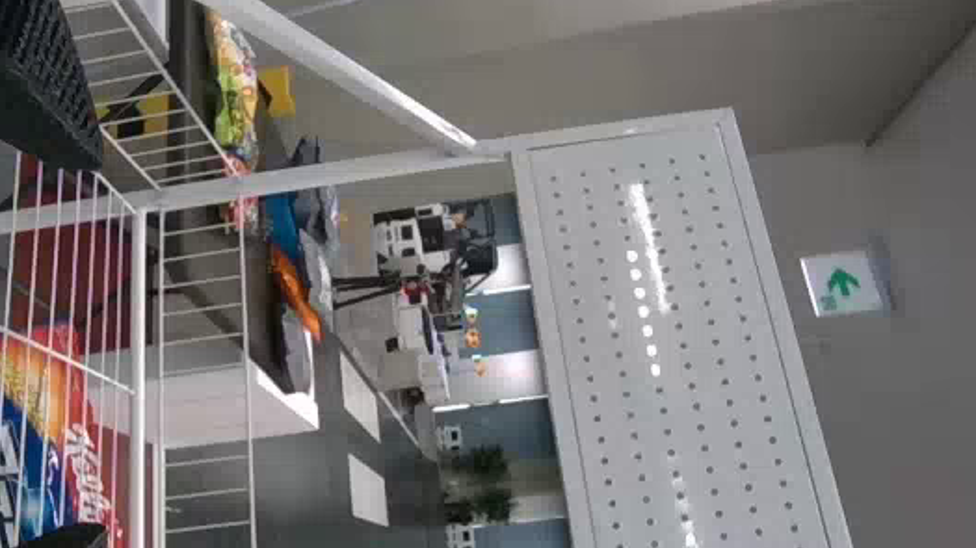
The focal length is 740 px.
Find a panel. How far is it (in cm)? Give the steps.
Location: (580, 327)
Edges: (567, 498), (825, 449)
Size in pixels = sqrt((825 - 567)^2 + (498 - 449)^2) = 263 px
Actual size: about 19.0 cm
Distance = focal length * actual size / size in pixels = 740 * 19.0 / 263 = 53.5 cm
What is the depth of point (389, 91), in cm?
54.9
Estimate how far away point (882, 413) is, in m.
2.386
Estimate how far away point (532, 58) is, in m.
1.983
